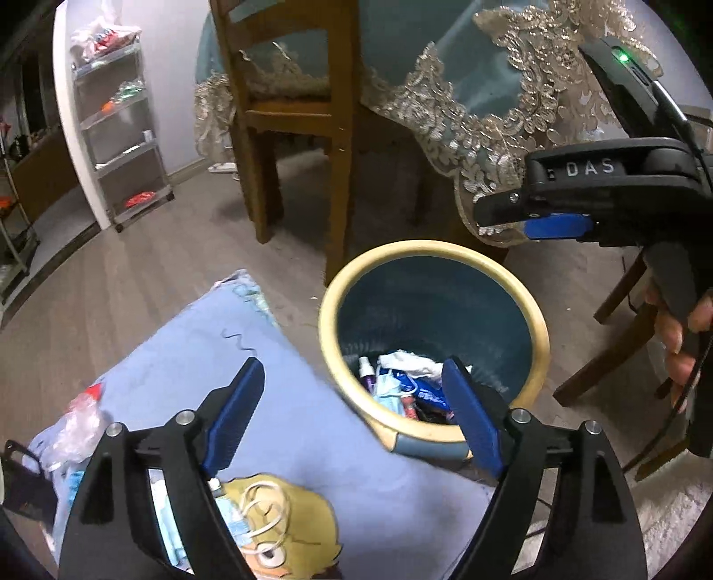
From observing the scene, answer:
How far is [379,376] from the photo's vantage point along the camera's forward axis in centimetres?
40.0

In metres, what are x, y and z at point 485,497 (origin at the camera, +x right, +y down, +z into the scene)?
(0.124, 0.192, 0.181)

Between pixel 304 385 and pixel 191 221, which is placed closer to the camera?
pixel 304 385

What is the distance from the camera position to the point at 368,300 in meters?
0.369

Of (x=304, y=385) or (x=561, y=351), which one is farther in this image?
(x=561, y=351)

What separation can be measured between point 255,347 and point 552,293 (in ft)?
2.598

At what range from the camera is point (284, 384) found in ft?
0.842

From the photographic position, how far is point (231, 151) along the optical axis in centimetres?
71.9

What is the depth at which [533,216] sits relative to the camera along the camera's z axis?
4.88 inches

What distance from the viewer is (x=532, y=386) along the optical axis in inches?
8.62

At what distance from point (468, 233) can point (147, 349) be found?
477 millimetres

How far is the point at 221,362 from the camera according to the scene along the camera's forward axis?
0.267m

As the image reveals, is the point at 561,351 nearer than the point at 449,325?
No

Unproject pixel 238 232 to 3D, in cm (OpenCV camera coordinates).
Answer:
(-38.5, -20.0, 84.6)

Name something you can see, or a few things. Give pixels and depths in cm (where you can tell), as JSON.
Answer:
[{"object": "blue face mask", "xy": [386, 393], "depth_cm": 37.5}, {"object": "white crumpled tissue", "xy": [412, 362], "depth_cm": 41.0}, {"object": "light blue cloth", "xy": [187, 348], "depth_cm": 27.7}, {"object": "clear plastic wrapper", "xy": [79, 424]}, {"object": "wooden chair", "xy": [290, 115], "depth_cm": 43.7}, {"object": "metal shelf rack", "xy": [120, 134]}]

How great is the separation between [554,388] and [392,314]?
43.3 centimetres

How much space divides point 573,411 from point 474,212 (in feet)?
1.921

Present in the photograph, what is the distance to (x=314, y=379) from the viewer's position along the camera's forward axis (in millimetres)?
262
